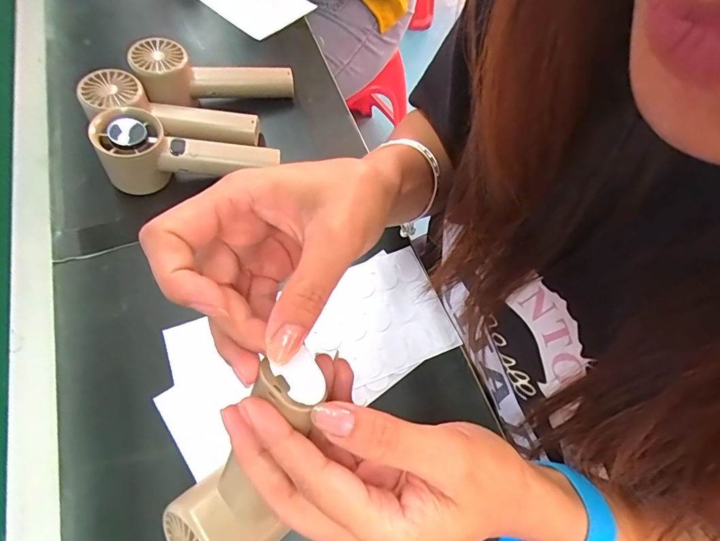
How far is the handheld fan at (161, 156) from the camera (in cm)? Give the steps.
Edges: (101, 112), (278, 164)
Physical size ≈ 17.4 cm
Size in the image = sqrt((278 - 101)^2 + (164 - 112)^2) = 184 px
Focal length ≈ 420 px
Depth = focal length * physical size / size in the image = 420 * 17.4 / 184 = 39.7 cm
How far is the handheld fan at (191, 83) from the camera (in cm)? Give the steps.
Edges: (127, 63), (293, 82)
Physical size ≈ 17.8 cm
Size in the image = sqrt((293 - 127)^2 + (82 - 63)^2) = 167 px
Depth = focal length * physical size / size in the image = 420 * 17.8 / 167 = 44.8 cm
